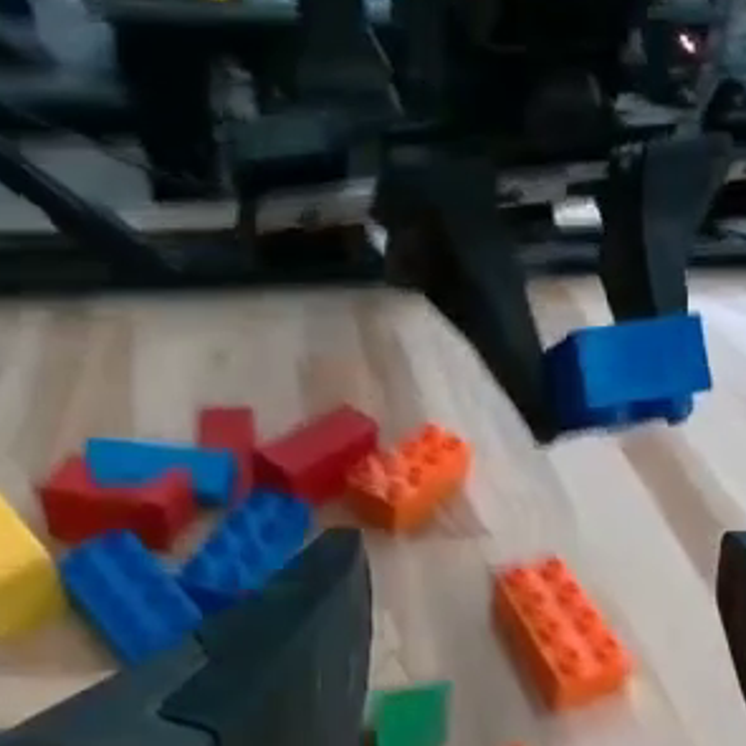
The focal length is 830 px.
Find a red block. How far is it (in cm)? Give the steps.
Position in the image: (304, 464)
Opposite edges: (269, 487), (376, 428)
Apparent size = √((376 - 269)² + (487 - 428)²) = 122 px
Real size ≈ 6.0 cm
Distance = focal length × real size / apparent size = 830 × 6.0 / 122 = 40.8 cm
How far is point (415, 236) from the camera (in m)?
0.23
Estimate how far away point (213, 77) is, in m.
0.88
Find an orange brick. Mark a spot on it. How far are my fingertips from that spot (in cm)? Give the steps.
Where the fingertips would meet: pixel (560, 564), depth ≈ 10.9 cm
Orange brick: pixel (570, 653), depth ≈ 31.6 cm
Ahead = object depth - fingertip depth = 31.6 - 10.9 = 20.7 cm
Right of the fingertips ≈ 2.4 cm
Down from the fingertips ≈ 6.9 cm
Total distance = √(ahead² + right² + down²) = √(20.7² + 2.4² + 6.9²) = 22.0 cm
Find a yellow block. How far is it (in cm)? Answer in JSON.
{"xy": [1, 567], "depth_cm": 32.2}
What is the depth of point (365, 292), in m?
0.62
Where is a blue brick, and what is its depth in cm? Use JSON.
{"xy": [130, 603], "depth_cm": 32.2}
